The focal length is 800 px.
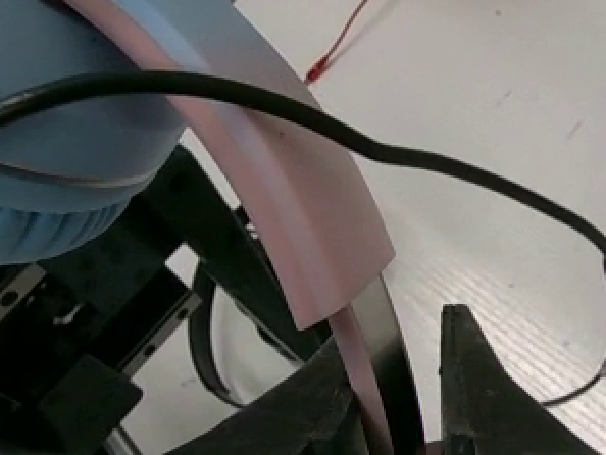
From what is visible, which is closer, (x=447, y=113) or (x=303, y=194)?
(x=303, y=194)

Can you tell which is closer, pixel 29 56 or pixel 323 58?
pixel 29 56

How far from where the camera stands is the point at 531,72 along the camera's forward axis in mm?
588

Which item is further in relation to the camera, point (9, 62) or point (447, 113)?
point (447, 113)

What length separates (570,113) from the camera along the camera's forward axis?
1.828 ft

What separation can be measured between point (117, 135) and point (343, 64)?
1.946 ft

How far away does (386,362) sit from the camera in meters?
0.11

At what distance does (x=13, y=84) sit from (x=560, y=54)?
1.808ft

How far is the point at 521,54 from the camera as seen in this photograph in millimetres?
599

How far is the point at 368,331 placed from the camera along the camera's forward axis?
0.10m

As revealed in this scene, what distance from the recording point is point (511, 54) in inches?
23.77

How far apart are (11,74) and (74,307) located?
0.23 metres

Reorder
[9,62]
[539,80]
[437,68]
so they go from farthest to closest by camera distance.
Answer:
[437,68]
[539,80]
[9,62]

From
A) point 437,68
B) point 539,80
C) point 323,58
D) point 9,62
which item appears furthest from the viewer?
point 323,58

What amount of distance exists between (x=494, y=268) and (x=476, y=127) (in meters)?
0.12

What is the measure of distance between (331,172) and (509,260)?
0.45m

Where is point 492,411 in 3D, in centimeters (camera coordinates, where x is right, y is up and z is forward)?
(2.2, -2.1, 9.1)

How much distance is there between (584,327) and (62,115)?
44.8cm

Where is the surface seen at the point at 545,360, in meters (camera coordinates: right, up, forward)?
(0.153, -0.084, 0.492)

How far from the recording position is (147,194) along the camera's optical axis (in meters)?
0.29

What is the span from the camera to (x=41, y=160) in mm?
100

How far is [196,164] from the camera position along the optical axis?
30.1cm

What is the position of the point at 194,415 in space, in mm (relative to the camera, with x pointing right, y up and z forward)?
(-76, -136, 605)
